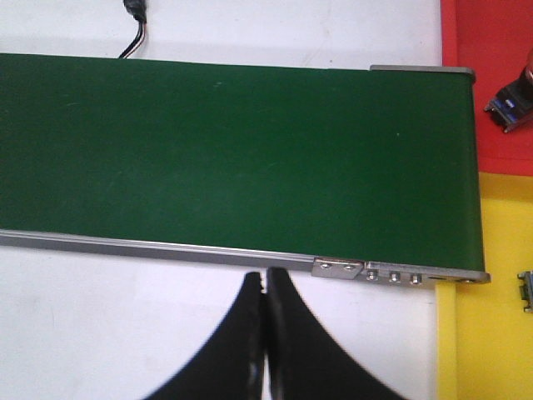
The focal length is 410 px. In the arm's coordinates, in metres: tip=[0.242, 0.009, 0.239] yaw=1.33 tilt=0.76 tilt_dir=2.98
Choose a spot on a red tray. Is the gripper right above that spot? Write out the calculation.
Red tray: at (487, 35)
Where the gripper would land: (293, 335)
Gap right in the image ≈ 0.200 m
Gap up in the image ≈ 0.280 m
Image right, in the arm's axes = (cos(yaw), sin(yaw)) = (cos(1.33), sin(1.33)) = (0.238, 0.971)
Image up, in the arm's axes = (-sin(yaw), cos(yaw)) = (-0.971, 0.238)
Move = gap right * image right + gap up * image up = 0.200 * (0.238, 0.971) + 0.280 * (-0.971, 0.238) = (-0.224, 0.261) m
Target = tip + move = (0.242, 0.009) + (-0.224, 0.261) = (0.018, 0.270) m
Distance to move = sqrt((-0.224)^2 + 0.261^2) = 0.344 m
Lined up (within 0.02 m)? 0.344 >= 0.02, so no
